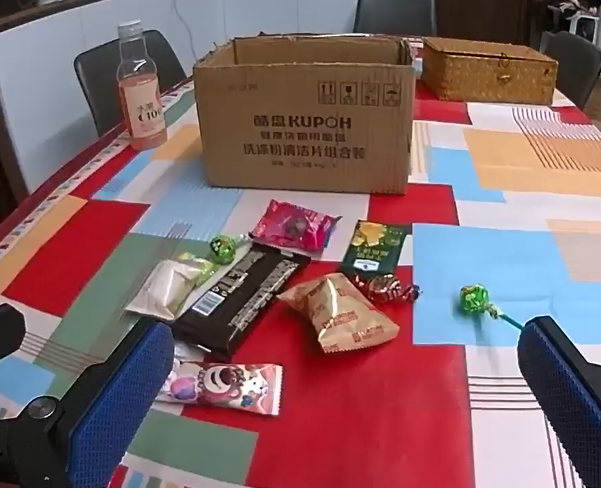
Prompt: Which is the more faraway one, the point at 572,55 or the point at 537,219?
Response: point at 572,55

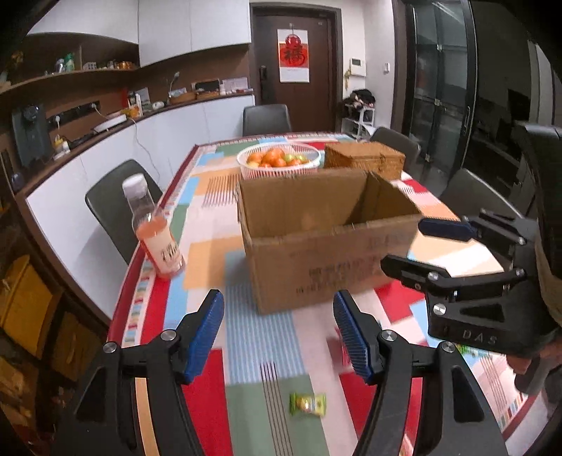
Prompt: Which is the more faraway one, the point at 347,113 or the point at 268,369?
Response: point at 347,113

